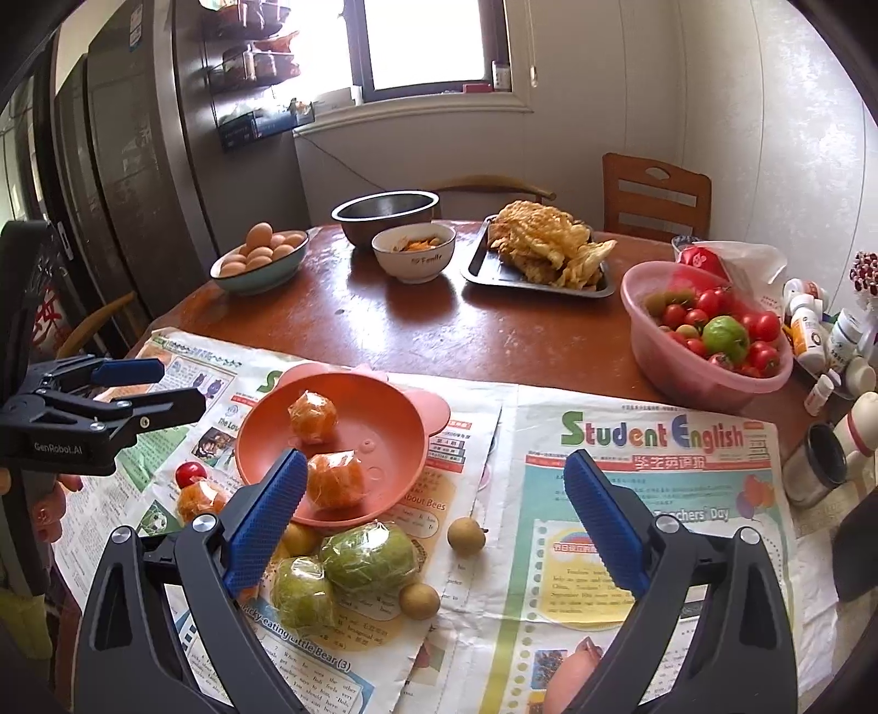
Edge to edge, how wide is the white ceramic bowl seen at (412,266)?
100 millimetres
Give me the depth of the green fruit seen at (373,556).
157 millimetres
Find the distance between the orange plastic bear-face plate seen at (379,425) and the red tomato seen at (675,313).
322 millimetres
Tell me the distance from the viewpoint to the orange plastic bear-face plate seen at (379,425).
265 millimetres
